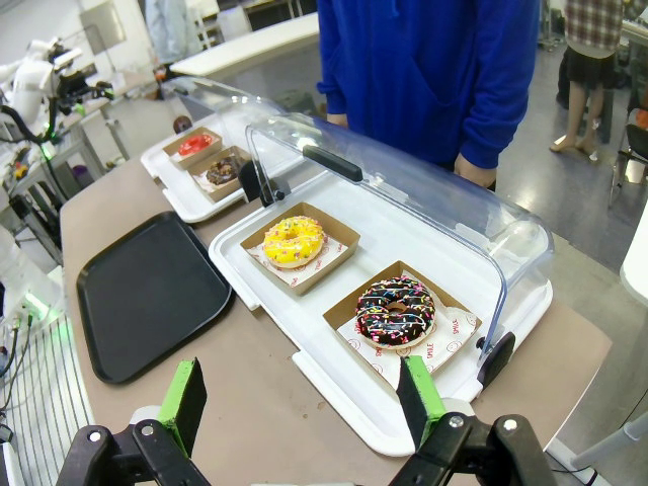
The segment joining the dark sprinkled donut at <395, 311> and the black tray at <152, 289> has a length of 41.6 cm.
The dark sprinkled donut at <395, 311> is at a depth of 42.2 cm.
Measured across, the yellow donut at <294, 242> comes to 9.0 cm.
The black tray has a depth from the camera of 58.7 cm.
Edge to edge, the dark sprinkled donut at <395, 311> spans 9.3 cm.
